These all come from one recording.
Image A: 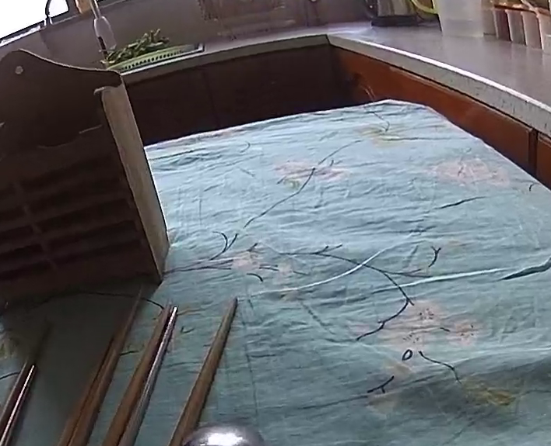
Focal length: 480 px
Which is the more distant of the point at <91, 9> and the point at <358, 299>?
the point at <91, 9>
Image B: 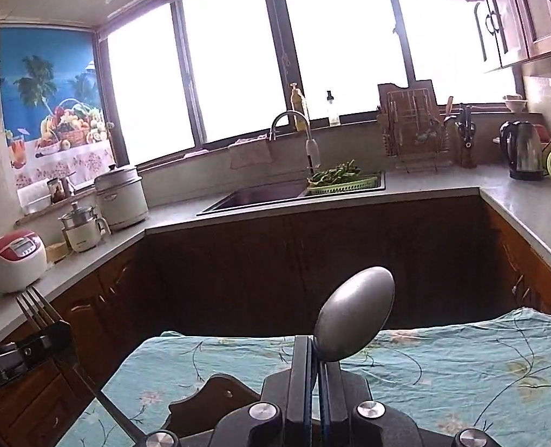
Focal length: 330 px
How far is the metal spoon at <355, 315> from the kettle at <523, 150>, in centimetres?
122.8 centimeters
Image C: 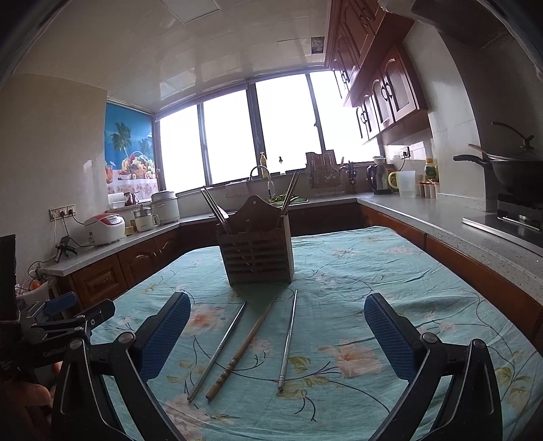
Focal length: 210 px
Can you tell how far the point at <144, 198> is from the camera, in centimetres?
186.9 centimeters
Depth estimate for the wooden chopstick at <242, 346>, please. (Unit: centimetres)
23.1 centimeters
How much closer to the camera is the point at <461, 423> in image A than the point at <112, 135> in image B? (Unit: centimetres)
182.4 centimeters
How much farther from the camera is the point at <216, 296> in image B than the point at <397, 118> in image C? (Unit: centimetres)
48.0 centimeters
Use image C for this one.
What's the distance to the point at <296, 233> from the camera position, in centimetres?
141.8 centimeters
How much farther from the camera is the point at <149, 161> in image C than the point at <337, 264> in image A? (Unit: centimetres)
167.1 centimeters
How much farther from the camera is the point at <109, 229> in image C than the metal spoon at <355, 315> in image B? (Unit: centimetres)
91.7 centimeters
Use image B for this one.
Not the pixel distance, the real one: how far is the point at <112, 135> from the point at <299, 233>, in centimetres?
157.7 centimeters
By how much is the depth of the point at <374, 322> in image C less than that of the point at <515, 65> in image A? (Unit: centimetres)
52.8 centimeters
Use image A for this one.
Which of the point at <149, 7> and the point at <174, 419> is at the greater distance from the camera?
the point at <149, 7>
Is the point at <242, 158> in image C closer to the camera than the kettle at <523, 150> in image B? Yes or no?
no
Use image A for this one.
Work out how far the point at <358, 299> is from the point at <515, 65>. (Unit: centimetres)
55.8 centimeters
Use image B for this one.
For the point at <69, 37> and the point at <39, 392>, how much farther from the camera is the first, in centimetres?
85.2 centimeters
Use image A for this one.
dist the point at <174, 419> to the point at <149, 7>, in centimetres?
169.2 centimeters
